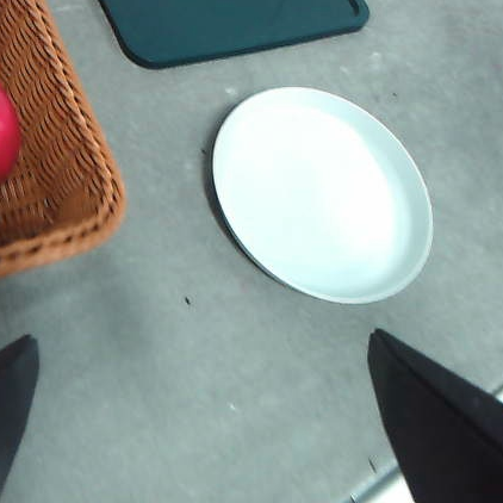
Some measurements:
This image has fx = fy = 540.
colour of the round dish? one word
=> white
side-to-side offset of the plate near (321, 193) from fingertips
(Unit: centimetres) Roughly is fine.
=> 9 right
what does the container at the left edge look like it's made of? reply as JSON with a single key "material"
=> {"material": "wicker"}
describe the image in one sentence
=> A round white plate sits on a grey surface near a brown woven basket holding something red, with part of a dark flat board at the top and dark gripper fingers at the lower edges.
